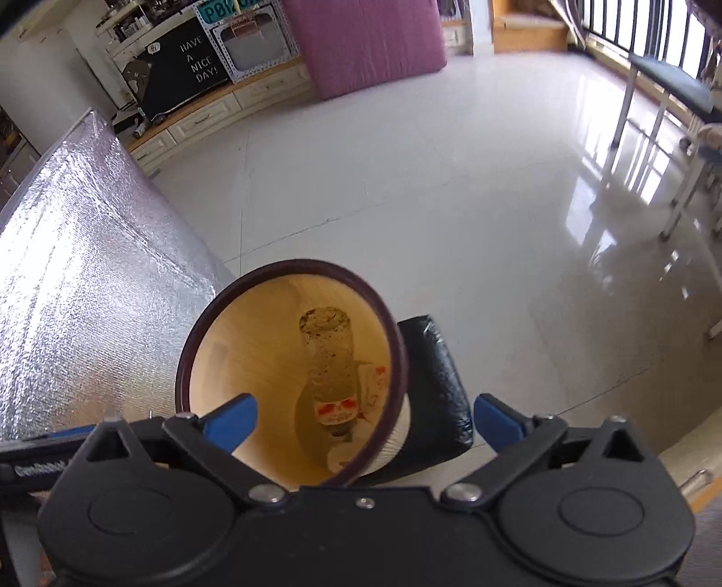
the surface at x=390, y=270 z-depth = 98.6 centimetres
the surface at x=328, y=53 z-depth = 131.0 centimetres
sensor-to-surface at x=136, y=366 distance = 36.2 centimetres
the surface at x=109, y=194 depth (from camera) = 36.2 centimetres
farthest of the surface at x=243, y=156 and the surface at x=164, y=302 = the surface at x=243, y=156
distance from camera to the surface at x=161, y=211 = 50.8 centimetres
